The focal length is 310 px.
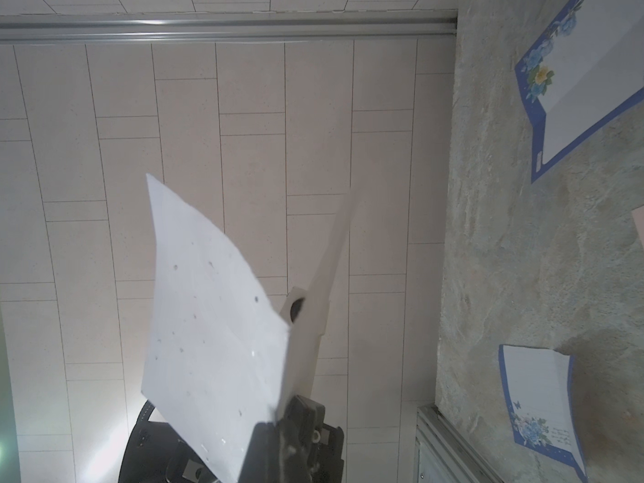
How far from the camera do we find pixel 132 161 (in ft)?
1.914

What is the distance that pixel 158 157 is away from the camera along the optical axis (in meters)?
0.592

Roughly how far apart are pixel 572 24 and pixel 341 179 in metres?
0.365

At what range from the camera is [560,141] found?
1.367ft

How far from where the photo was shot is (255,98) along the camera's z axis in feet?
2.021

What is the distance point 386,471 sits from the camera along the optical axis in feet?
2.449

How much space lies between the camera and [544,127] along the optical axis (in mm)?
436

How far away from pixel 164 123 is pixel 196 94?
0.086 m

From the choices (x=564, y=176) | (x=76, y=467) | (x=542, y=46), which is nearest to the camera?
(x=564, y=176)

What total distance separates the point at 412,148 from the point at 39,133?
0.762 m

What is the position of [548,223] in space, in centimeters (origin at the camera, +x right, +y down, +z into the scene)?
(27.1, -1.8, 43.0)

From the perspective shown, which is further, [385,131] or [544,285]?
[385,131]

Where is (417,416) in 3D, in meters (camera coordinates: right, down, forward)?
(0.212, 0.376, 0.732)

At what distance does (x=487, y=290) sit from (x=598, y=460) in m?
0.219

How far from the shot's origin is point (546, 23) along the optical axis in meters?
0.435

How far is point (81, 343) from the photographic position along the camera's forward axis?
59.7 centimetres

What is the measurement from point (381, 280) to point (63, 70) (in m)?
0.764

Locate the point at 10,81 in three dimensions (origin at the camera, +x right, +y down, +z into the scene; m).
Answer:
(-0.616, -0.298, 0.526)

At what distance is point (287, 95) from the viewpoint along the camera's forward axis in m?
0.627

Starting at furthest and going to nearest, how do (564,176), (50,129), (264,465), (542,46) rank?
(50,129) → (542,46) → (564,176) → (264,465)

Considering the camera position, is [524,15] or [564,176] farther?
[524,15]

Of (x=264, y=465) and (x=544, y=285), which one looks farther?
(x=544, y=285)

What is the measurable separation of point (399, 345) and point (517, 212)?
0.366m
